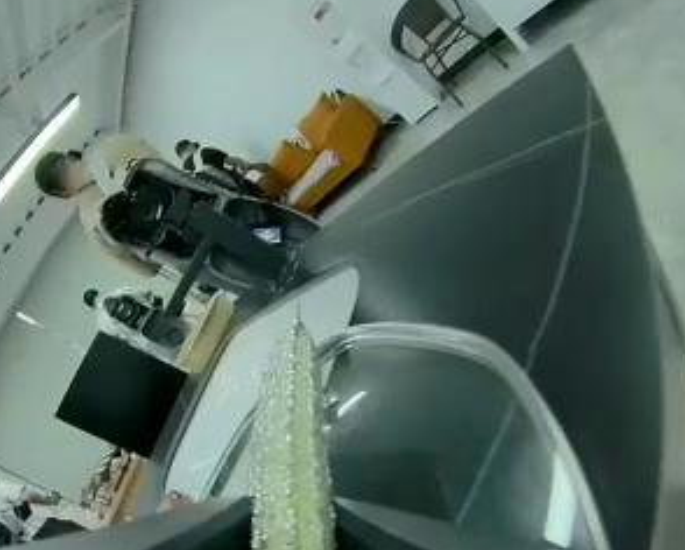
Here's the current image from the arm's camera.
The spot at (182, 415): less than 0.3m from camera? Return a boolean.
false

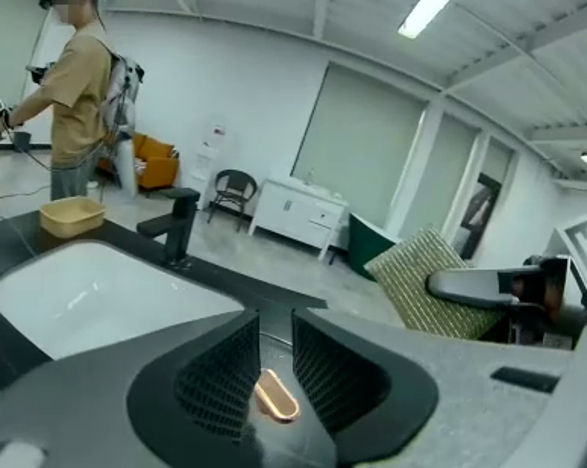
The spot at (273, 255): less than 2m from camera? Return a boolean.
false

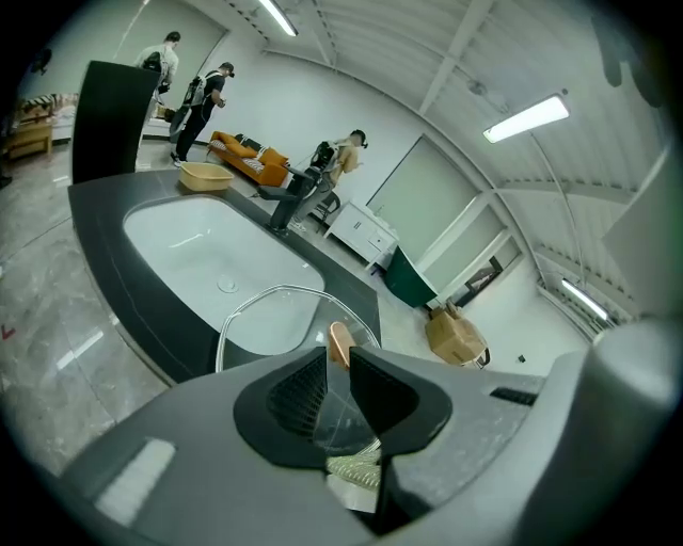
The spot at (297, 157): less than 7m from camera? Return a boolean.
true

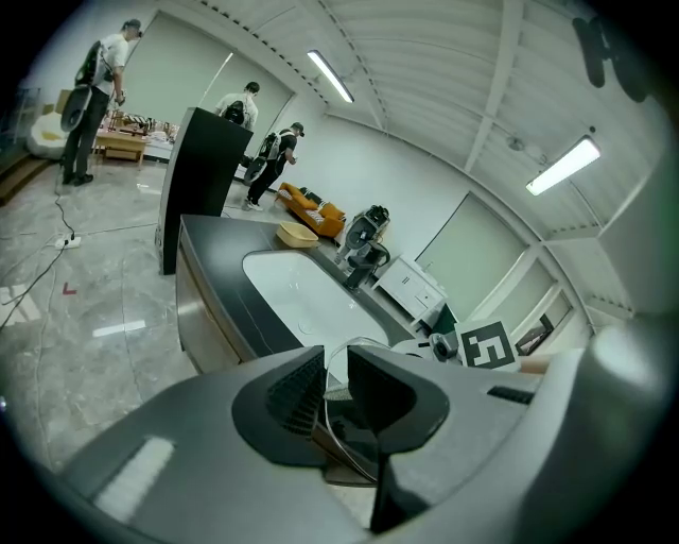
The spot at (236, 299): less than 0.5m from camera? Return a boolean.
true

